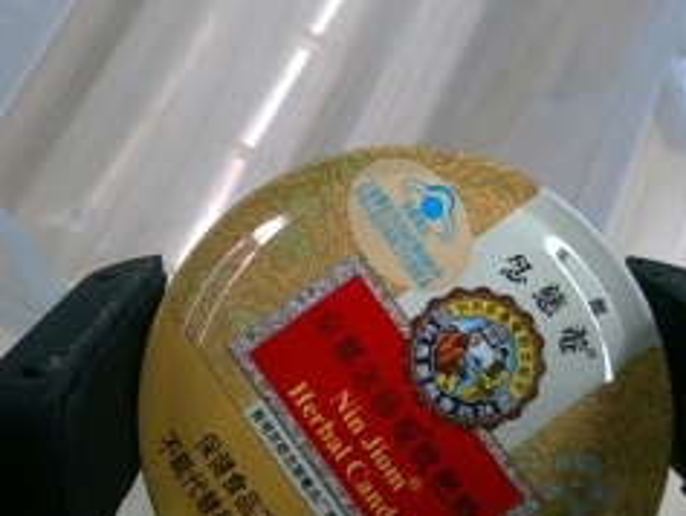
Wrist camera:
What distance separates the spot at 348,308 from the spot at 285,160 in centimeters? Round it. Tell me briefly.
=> Roughly 18 centimeters.
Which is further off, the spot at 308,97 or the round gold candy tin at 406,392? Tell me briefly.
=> The spot at 308,97 is the more distant one.
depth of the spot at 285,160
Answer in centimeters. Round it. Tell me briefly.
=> 25 centimeters.
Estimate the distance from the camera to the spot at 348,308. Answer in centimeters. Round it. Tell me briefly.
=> It's 8 centimeters away.
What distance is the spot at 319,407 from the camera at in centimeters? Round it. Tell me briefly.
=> It's roughly 8 centimeters from the lens.
